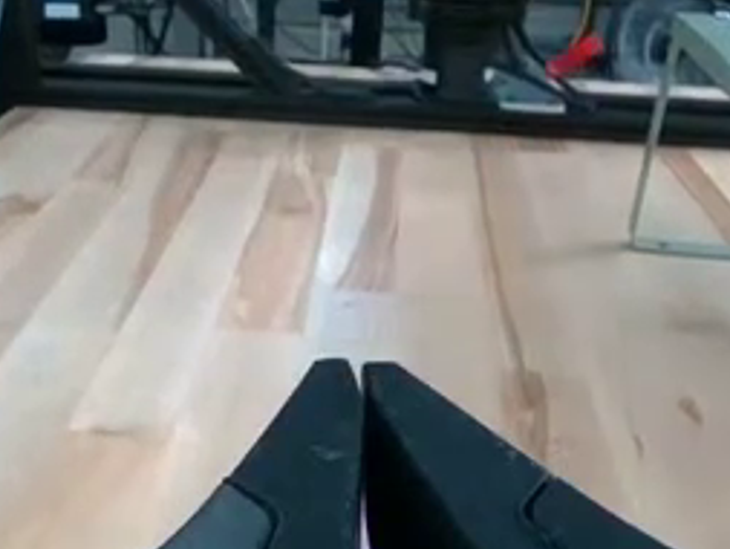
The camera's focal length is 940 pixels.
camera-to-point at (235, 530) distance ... 67 millimetres.
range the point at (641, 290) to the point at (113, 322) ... 276 millimetres.
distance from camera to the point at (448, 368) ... 431 millimetres.
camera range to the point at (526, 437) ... 388 millimetres.
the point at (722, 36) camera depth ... 463 millimetres.
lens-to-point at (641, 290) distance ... 513 millimetres.
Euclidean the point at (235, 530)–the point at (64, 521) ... 282 millimetres.
